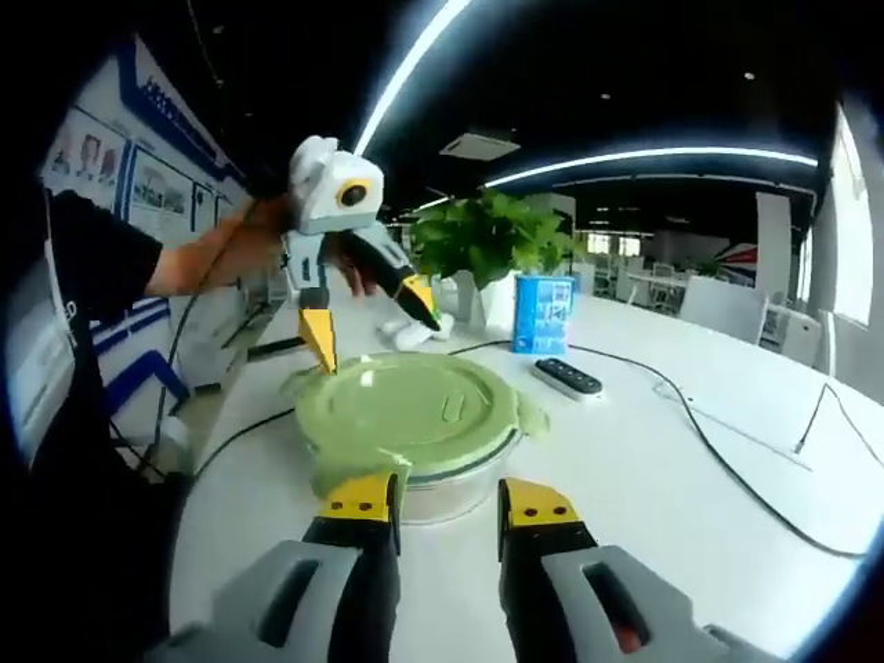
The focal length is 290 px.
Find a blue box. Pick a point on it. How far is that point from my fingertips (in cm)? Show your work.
Where the fingertips would meet: at (480, 459), depth ≈ 12.8 cm
Blue box: at (542, 312), depth ≈ 47.3 cm
Ahead = object depth - fingertip depth = 47.3 - 12.8 = 34.5 cm
Right of the fingertips ≈ 13.3 cm
Down from the fingertips ≈ -10.1 cm
Total distance = √(ahead² + right² + down²) = √(34.5² + 13.3² + (-10.1)²) = 38.3 cm
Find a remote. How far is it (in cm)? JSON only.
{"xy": [565, 377], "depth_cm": 37.7}
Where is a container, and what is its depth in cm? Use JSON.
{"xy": [415, 478], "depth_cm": 13.9}
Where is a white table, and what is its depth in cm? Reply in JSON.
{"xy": [648, 468], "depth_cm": 21.2}
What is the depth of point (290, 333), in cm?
61.6
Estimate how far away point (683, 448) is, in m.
0.23
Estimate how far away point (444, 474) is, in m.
0.14
